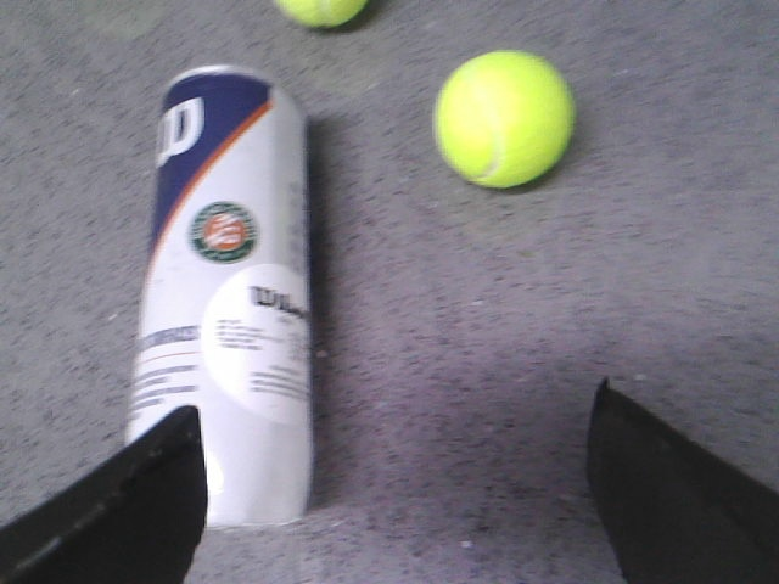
distance from fingertips to the can at (225,304)?
Answer: The gap is 5.4 in.
